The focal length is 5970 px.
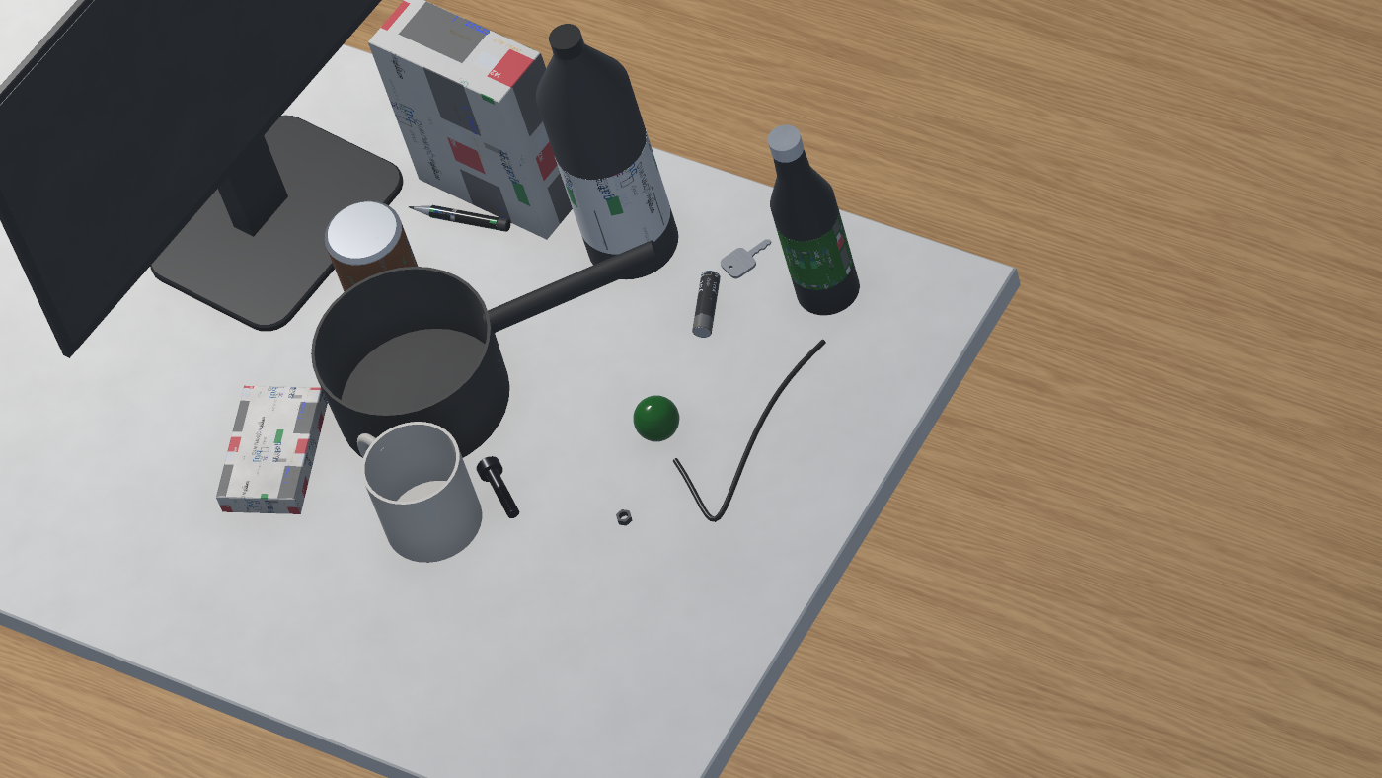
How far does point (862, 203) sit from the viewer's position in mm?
6434

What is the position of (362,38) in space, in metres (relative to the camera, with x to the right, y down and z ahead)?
(-0.369, -0.393, 6.708)

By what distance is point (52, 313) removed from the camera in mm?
5495

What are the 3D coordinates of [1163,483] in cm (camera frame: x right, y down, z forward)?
(48.6, 9.7, 614.5)

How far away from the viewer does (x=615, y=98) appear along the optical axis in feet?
17.86

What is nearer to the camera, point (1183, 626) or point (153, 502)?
point (153, 502)

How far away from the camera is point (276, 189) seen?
18.804ft

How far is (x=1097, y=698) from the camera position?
600.7 centimetres

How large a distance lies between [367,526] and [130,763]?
77.4 centimetres

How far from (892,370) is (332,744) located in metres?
0.62

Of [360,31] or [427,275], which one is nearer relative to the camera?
[427,275]

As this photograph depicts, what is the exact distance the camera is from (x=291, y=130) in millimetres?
5801

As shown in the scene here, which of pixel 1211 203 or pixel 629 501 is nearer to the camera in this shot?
pixel 629 501

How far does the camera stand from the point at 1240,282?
6.28 m

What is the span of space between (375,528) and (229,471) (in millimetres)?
153

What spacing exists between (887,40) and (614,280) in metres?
1.14

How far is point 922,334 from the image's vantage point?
5.52 meters
